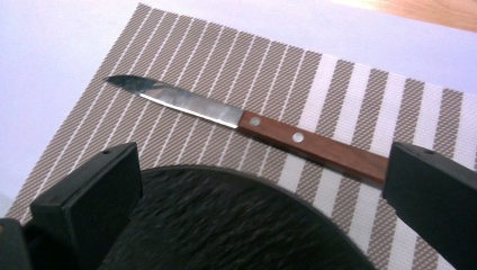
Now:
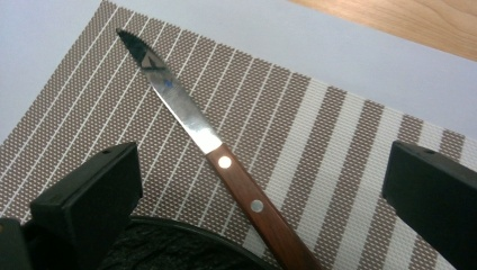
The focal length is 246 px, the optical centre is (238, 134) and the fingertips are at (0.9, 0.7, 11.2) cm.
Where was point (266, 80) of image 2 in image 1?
[283, 58]
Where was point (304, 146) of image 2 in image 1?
[321, 111]
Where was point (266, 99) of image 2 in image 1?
[284, 73]
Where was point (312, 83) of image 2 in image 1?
[323, 58]
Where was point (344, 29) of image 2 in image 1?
[348, 13]
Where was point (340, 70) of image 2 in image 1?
[347, 46]
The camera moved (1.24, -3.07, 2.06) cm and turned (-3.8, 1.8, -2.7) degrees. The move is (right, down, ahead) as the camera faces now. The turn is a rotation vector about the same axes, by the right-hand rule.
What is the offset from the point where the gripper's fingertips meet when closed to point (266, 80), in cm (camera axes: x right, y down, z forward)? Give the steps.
Same point in image 1: (283, 58)
Lens distortion: small
Corrected for the turn = (283, 58) rotated by (3.8, -1.8, 2.7) degrees = (280, 42)
Shift in y = 42 - 80 = -38 px
Pixels from centre = 42 - 134 = -92 px
Depth = (focal length · move down - pixels from centre · move ahead) / shift = (246 · (-3.07) - (-92) · 2.06) / (-38) = (-755.22 - (-189.52)) / (-38) = -565.7 / (-38) = 14.9 cm
Right of the camera = (x - centre x) · depth / focal length = (266 - 238) · 14.9 / 246 = 1.7 cm
Down from the camera = (y - centre y) · depth / focal length = (80 - 134) · 14.9 / 246 = -3.3 cm
Offset = (right, down, depth) - fingertips = (1.7, -3.3, 14.9) - (0.9, 0.7, 11.2) = (0.8, -4.0, 3.7) cm
Is that point where the fingertips would close? no
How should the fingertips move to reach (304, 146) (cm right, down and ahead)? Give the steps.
Same point in image 1: (321, 111)
Lens distortion: small
Corrected for the turn = (321, 111) rotated by (3.8, -1.8, 2.7) degrees = (314, 99)
Shift in y = 99 - 146 = -47 px
Pixels from centre = 99 - 134 = -35 px
Depth = (focal length · move down - pixels from centre · move ahead) / shift = (246 · (-3.07) - (-35) · 2.06) / (-47) = (-755.22 - (-72.1)) / (-47) = -683.12 / (-47) = 14.5 cm
Right of the camera = (x - centre x) · depth / focal length = (304 - 238) · 14.5 / 246 = 3.9 cm
Down from the camera = (y - centre y) · depth / focal length = (146 - 134) · 14.5 / 246 = 0.7 cm
Offset = (right, down, depth) - fingertips = (3.9, 0.7, 14.5) - (0.9, 0.7, 11.2) = (3.0, 0.0, 3.3) cm
Is that point where the fingertips would close? no
